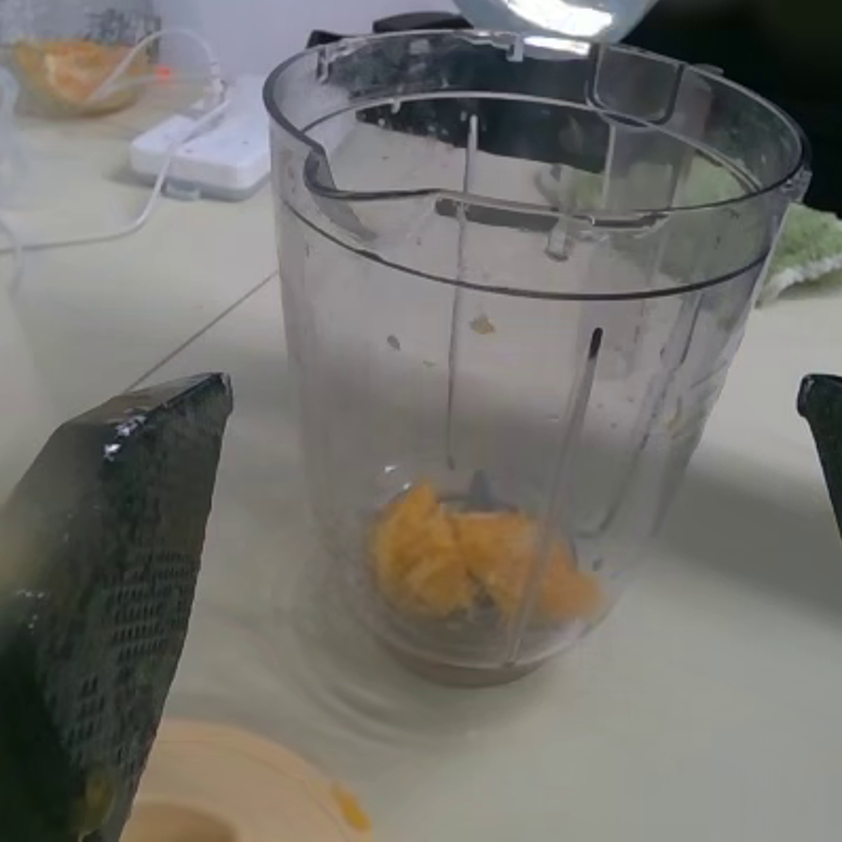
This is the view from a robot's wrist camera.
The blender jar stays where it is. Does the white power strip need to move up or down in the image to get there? down
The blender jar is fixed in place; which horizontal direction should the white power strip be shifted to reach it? right
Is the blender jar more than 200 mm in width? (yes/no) no
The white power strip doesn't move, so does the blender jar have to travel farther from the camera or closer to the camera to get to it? farther
